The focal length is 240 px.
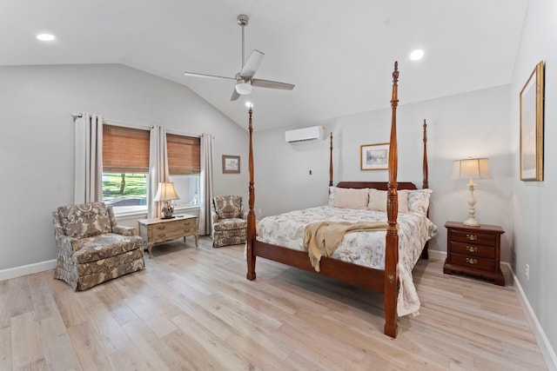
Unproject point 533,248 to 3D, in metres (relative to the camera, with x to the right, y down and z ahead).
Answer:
(2.27, 0.57, 2.16)

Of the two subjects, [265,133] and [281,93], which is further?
[265,133]

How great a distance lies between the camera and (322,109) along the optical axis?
479cm

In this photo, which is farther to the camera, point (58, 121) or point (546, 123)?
point (58, 121)

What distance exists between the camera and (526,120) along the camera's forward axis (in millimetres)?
2355

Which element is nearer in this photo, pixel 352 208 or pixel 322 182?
pixel 352 208

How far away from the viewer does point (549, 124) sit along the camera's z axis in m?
1.76

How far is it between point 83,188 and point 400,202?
15.9 ft

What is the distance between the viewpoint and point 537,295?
2.01 meters

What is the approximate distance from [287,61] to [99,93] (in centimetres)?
307

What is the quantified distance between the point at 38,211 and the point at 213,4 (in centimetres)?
366

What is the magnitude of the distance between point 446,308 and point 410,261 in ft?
1.98

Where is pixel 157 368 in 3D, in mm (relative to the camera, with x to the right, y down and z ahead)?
(-835, 1272, 1677)

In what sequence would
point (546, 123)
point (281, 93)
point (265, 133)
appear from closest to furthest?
point (546, 123)
point (281, 93)
point (265, 133)

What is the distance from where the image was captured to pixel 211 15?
2.97 metres

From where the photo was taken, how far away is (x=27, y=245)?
131 inches

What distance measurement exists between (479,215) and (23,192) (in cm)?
638

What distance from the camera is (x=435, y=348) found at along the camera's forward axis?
1.84 meters

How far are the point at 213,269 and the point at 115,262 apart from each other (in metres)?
1.24

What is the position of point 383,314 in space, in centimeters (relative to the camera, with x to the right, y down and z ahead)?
(100, 123, 231)

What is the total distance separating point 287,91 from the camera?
454cm

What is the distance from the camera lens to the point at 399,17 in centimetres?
270

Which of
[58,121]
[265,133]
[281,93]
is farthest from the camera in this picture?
[265,133]
